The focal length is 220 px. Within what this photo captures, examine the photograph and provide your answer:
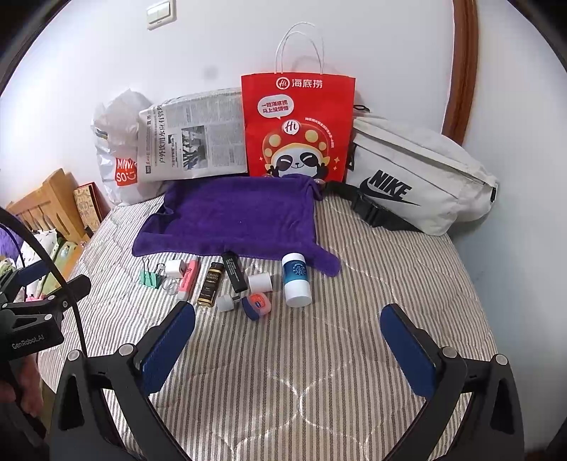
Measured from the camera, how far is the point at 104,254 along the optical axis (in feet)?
1.221

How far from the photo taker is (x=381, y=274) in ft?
1.111

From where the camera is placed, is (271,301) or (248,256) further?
(248,256)

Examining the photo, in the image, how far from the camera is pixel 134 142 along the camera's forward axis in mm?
373

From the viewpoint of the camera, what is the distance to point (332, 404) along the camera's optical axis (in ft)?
0.666

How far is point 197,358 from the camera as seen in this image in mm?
242

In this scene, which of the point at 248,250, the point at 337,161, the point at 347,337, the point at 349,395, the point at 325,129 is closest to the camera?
the point at 349,395

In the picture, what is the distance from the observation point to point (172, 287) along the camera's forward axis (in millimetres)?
324

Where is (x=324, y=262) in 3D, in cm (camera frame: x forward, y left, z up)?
(33.7, -5.7, -3.5)

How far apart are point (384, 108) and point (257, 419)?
667 millimetres

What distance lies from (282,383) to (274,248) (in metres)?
0.202

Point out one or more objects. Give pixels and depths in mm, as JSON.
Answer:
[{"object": "purple towel", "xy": [233, 220], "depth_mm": 432}, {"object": "white Nike waist bag", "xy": [418, 177], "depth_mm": 354}, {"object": "black tube", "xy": [234, 271], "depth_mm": 335}, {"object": "green binder clip", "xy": [149, 278], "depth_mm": 318}, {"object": "red paper bag", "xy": [297, 128], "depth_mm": 417}, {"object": "dark gold-lettered bottle", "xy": [210, 283], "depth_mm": 320}]

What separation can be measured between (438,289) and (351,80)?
1.394 ft

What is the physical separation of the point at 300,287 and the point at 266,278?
5.2cm

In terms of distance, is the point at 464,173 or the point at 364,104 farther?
the point at 364,104

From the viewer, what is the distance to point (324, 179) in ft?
1.633

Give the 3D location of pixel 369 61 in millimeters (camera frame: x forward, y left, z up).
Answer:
(359, -194, 424)

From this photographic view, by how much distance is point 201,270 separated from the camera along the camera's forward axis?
348 mm
